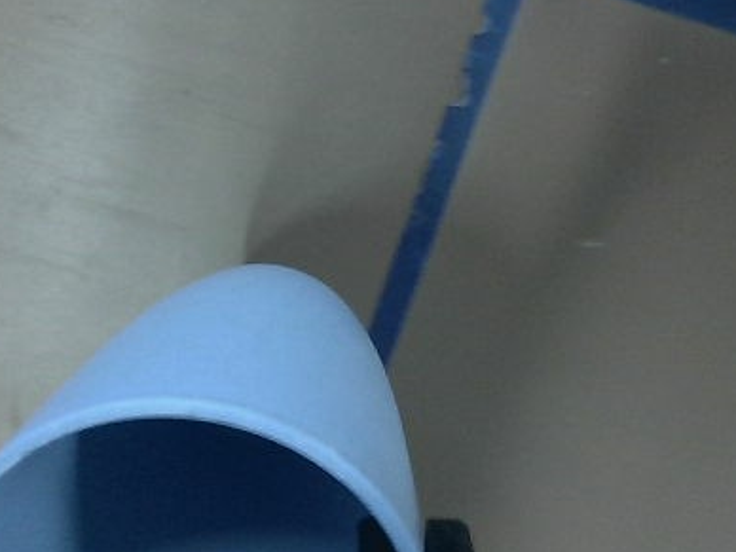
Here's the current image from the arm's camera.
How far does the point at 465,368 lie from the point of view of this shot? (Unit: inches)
11.2 inches

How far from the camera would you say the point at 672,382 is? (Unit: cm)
28.9 centimetres

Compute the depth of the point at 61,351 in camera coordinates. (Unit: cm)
27.6 centimetres

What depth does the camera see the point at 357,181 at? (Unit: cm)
26.5 centimetres

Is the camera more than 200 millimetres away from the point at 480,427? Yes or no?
yes

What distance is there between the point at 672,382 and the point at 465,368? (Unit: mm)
68 millimetres

